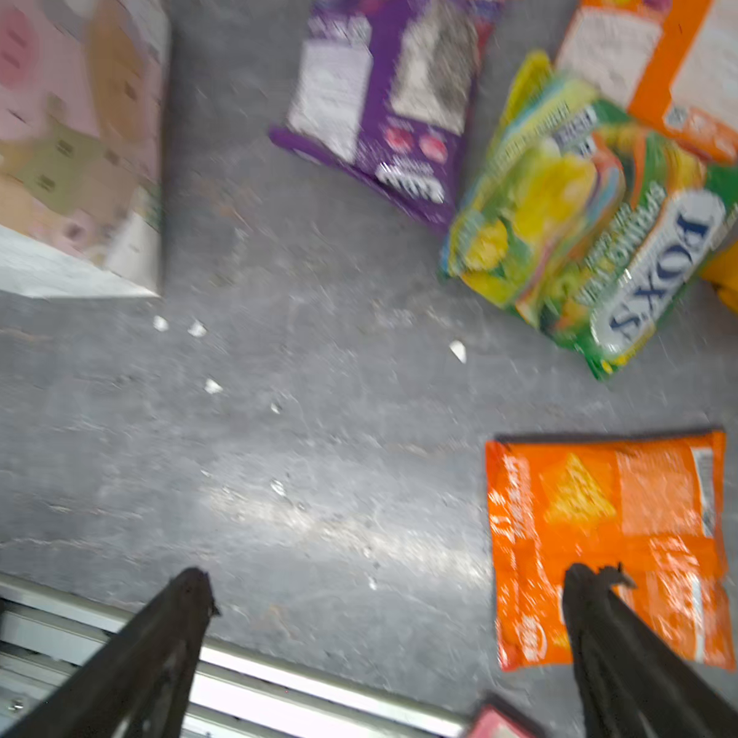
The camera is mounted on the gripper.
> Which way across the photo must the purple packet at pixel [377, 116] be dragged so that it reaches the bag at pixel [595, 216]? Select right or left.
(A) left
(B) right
(B)
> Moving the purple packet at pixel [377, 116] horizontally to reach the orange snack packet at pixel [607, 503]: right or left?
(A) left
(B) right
(B)
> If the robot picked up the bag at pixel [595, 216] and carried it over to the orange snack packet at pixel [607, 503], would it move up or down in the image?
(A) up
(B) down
(B)
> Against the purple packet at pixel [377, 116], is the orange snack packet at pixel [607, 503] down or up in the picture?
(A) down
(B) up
(A)
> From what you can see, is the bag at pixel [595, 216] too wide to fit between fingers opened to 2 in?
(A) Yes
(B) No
(A)
